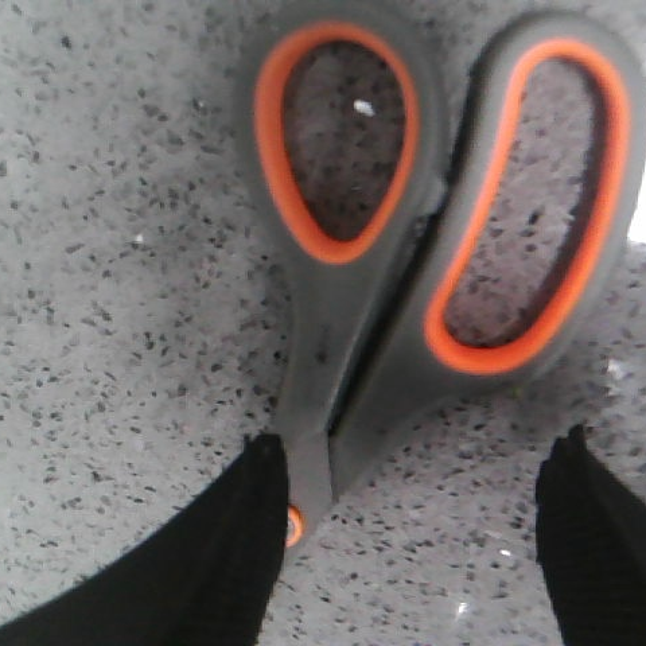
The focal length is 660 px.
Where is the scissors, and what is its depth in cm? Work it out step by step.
Position in the image: (376, 353)
Edges: (288, 275), (627, 235)
Apparent span = √((627 - 288)² + (275 - 235)²) = 341 px
Real span ≈ 6.6 cm
Distance = focal length × real span / apparent span = 660 × 6.6 / 341 = 12.8 cm
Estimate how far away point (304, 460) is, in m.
0.144
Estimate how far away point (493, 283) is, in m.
0.139
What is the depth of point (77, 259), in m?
0.146
